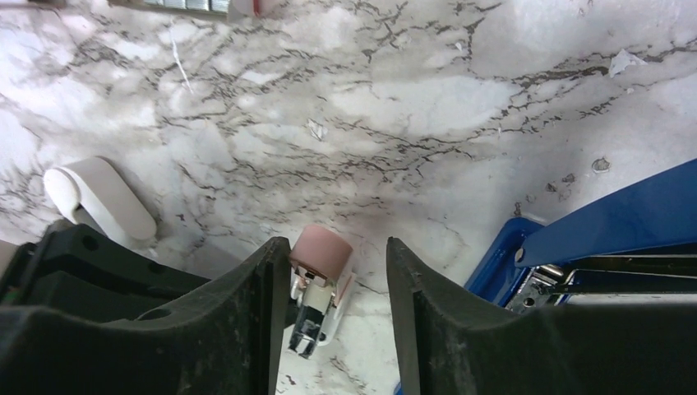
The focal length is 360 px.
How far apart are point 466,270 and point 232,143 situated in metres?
0.14

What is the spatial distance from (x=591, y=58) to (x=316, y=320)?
0.535 ft

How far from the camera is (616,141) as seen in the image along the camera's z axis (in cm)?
13.4

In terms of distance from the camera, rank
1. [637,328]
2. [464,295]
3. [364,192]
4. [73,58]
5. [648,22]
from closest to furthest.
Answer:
[637,328] → [464,295] → [648,22] → [364,192] → [73,58]

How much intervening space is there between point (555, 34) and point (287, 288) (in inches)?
5.33

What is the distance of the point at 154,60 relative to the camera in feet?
0.61

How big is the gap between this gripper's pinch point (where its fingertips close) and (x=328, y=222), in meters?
0.04

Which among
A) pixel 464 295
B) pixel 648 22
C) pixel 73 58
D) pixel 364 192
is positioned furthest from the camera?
pixel 73 58

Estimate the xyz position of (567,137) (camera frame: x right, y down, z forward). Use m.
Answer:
(0.085, -0.024, 0.139)

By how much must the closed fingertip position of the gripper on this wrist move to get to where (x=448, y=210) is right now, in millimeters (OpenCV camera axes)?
(51, -14, 17)

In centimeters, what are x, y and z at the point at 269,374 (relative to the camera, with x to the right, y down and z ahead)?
(-2.5, 5.3, 10.8)

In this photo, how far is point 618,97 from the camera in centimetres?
12.8

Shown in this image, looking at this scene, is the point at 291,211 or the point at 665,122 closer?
the point at 665,122

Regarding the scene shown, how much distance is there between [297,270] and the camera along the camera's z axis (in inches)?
6.41

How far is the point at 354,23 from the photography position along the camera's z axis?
0.15 m

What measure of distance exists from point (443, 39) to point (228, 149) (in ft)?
0.40

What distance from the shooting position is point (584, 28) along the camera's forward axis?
12.4cm

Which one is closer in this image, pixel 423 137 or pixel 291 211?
pixel 423 137

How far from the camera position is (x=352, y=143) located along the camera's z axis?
0.554ft

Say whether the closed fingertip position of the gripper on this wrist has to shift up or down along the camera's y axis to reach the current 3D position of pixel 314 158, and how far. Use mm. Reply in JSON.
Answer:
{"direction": "up", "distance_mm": 39}

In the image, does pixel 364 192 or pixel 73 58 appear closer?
pixel 364 192

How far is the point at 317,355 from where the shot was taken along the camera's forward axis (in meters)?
0.23

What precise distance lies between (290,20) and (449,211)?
112 millimetres

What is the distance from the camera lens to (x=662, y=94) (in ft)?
0.41

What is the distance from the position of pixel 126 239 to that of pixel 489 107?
0.706 feet

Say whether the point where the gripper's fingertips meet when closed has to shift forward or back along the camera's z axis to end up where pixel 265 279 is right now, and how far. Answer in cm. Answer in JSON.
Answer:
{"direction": "back", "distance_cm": 4.6}

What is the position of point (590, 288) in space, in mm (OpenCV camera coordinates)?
(83, 31, 121)
